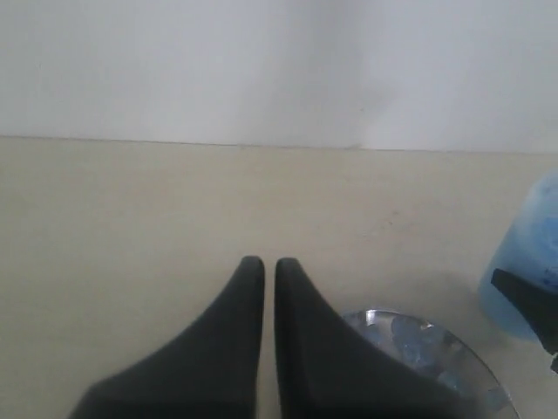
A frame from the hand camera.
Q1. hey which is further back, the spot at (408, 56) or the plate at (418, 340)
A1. the spot at (408, 56)

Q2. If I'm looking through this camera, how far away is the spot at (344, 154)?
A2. around 591 mm

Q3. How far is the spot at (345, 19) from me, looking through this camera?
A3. around 460 mm

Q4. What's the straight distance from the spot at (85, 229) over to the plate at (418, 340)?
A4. around 334 mm

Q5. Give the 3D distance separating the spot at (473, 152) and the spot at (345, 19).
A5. around 310 mm

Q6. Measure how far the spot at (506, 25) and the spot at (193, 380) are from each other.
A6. around 567 mm

